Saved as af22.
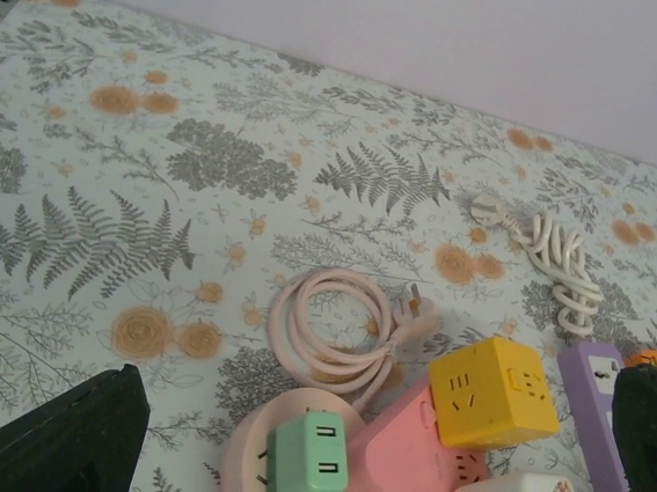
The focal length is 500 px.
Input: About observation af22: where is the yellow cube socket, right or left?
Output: right
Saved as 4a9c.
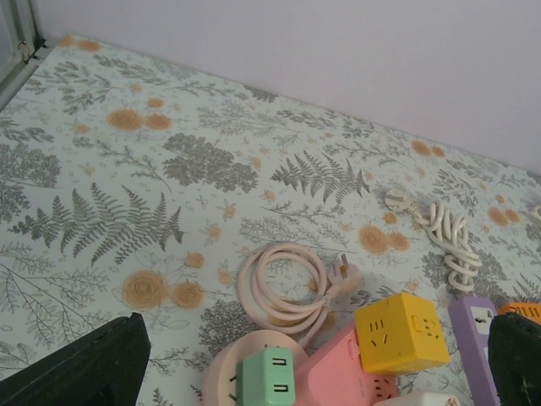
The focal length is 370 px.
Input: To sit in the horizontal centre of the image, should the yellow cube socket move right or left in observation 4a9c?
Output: left
